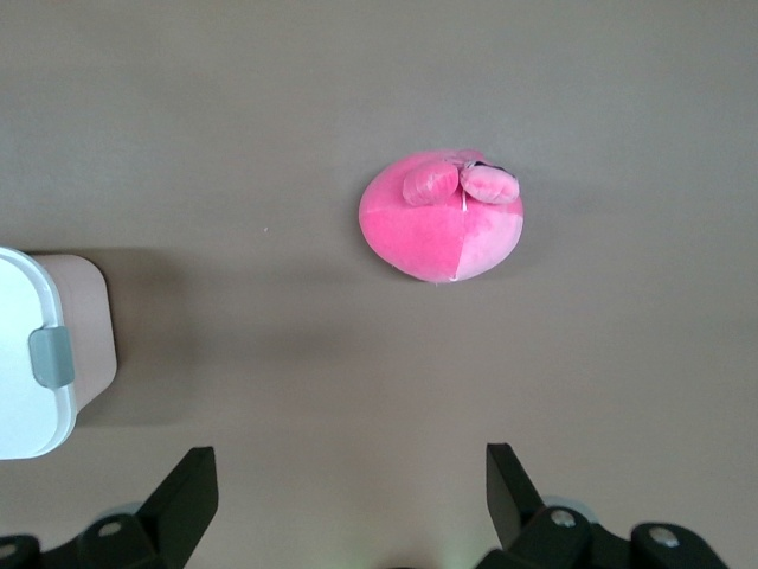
Input: Find the gripper-frame vertical offset from the pointing axis to the toy at (441, 213). A rough figure will do.
Output: Up by 10 centimetres
Input: Give me the side offset to the toy at (441, 213), measured from the fingertips. A rough figure will do.
Output: Right by 7 centimetres
Input: What forward advance puts the fingertips level with the toy at (441, 213)? A rough figure will do.
Output: 30 centimetres
